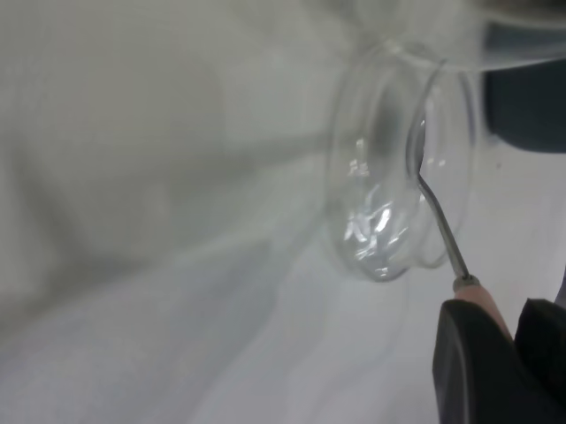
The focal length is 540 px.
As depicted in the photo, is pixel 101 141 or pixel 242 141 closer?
pixel 101 141

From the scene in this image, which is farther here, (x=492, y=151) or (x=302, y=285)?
(x=492, y=151)

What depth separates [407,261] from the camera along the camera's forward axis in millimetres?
253

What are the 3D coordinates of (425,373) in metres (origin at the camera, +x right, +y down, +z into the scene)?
(0.078, 0.089, 0.313)

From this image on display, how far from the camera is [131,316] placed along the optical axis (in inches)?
4.70

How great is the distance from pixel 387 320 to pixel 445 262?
7.3cm

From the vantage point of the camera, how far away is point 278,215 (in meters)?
0.161

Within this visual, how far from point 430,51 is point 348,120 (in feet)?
0.221

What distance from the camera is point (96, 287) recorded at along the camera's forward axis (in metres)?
0.111

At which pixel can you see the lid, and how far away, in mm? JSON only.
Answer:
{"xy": [389, 167], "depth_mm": 218}

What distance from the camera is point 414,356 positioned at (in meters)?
0.289

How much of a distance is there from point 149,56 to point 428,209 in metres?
0.182

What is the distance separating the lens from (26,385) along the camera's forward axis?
101 millimetres

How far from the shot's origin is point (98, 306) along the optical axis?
4.40 inches

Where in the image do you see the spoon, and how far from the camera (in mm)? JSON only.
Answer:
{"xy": [438, 216], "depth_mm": 278}

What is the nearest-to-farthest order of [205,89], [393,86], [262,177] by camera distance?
[205,89] → [262,177] → [393,86]

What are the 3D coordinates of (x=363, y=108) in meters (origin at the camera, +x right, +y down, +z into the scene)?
(0.026, -0.039, 0.191)

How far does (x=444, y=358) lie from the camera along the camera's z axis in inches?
4.83

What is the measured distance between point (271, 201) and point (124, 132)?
0.055 meters
